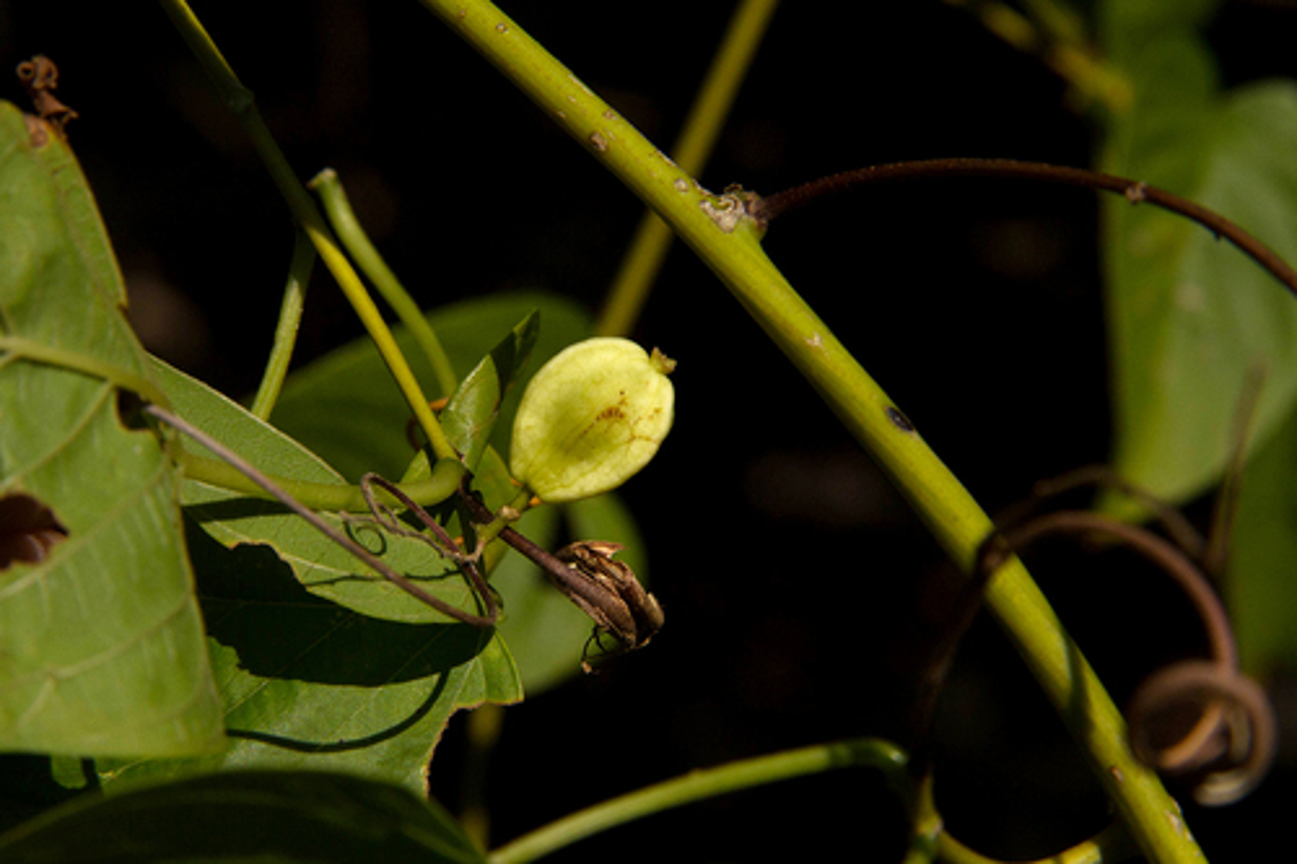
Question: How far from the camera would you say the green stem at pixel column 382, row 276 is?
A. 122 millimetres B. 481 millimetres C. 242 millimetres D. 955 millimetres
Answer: A

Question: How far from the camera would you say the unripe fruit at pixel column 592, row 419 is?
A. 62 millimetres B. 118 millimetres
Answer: B

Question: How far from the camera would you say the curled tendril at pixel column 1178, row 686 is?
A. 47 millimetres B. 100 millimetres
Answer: B

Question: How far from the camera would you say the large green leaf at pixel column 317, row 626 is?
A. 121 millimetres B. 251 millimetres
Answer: A

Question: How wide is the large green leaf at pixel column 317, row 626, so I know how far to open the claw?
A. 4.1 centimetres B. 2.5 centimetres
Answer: A

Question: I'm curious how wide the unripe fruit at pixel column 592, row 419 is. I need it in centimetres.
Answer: 1.1 centimetres

